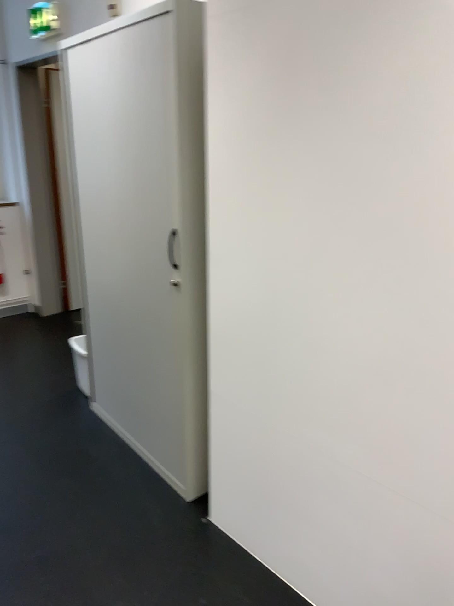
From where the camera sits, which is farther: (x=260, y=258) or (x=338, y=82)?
(x=260, y=258)

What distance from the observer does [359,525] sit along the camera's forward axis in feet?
4.72

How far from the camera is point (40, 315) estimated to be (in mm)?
4359

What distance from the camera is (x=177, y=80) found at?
1689mm

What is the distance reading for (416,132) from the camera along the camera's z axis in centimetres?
110

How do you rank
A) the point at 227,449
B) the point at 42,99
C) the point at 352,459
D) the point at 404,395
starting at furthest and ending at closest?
the point at 42,99, the point at 227,449, the point at 352,459, the point at 404,395

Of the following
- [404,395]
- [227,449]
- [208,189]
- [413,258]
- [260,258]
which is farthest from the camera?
[227,449]

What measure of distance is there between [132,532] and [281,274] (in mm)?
1217

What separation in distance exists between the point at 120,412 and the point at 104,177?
3.72 feet

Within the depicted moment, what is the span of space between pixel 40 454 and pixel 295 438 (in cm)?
146

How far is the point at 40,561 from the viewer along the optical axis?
1.83 meters

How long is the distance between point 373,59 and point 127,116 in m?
1.06

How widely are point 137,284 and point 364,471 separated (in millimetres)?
1159

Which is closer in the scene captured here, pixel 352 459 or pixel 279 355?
pixel 352 459

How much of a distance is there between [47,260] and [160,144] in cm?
276

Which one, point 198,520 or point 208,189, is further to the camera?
point 198,520

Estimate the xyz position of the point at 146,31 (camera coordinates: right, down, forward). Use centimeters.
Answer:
(-28, -92, 174)

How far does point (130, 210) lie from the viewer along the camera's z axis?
6.64 ft

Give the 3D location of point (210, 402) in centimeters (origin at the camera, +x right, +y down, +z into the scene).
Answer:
(-6, 39, 186)

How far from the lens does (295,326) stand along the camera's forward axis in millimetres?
1479

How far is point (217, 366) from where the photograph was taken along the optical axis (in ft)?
5.89

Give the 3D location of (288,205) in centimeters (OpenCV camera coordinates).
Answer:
(18, -25, 141)

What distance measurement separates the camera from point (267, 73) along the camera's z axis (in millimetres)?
1375
